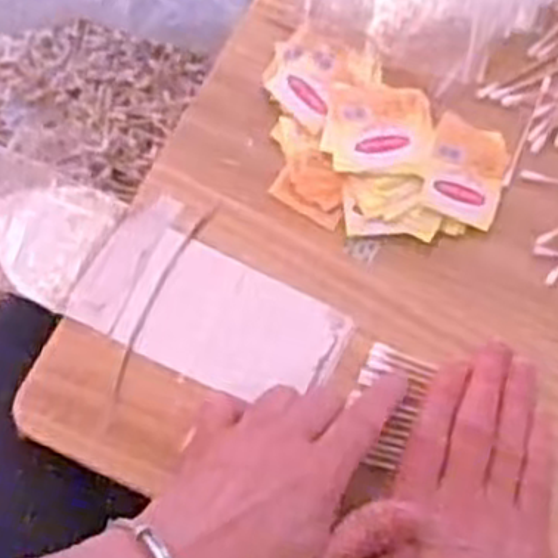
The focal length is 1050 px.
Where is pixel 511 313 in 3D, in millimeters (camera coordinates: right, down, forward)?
(118, 18, 524)

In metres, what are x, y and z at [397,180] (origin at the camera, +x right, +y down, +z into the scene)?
(0.060, -0.050, 0.530)

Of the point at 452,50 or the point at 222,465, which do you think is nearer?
the point at 222,465

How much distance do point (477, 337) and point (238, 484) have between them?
0.492ft

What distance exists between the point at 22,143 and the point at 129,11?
0.199 meters

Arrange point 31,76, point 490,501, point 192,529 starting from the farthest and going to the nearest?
point 31,76
point 490,501
point 192,529

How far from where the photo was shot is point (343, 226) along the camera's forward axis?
53.0cm

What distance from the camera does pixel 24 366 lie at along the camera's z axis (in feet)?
1.695

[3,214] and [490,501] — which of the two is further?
[3,214]

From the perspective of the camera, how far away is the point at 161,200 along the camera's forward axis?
0.533 meters

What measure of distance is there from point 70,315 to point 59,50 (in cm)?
57.1

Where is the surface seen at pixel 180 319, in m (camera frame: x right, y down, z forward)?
(-0.048, 0.020, 0.521)

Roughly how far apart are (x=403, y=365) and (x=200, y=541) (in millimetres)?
142

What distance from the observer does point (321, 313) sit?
52.3cm

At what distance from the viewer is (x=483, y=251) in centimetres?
53.1

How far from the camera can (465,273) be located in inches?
20.83

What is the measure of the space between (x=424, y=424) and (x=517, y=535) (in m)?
0.066

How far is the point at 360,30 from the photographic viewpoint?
55.3cm

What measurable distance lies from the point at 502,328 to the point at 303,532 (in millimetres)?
154

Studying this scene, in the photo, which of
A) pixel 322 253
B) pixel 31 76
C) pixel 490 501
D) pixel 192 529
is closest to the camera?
pixel 192 529

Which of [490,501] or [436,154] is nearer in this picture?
[490,501]

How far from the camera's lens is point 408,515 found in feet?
1.539

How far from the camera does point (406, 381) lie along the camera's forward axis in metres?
0.501
